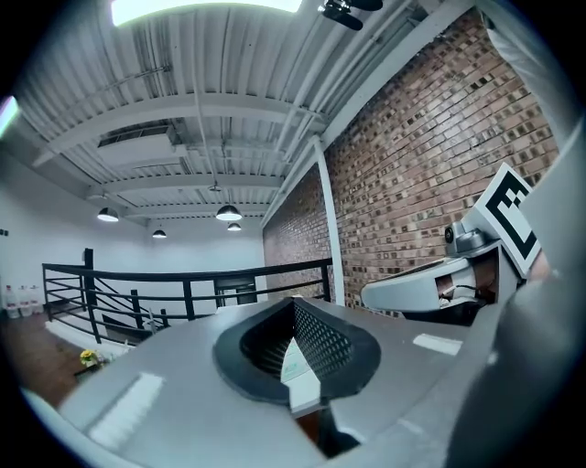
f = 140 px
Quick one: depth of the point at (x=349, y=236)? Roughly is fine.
1.4m.
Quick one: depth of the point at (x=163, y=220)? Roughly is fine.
4.5m.
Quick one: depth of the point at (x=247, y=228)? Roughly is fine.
6.0m.
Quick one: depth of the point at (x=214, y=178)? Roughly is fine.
2.4m.
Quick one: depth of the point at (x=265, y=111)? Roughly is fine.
1.3m.
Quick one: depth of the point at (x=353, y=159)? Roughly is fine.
1.3m.
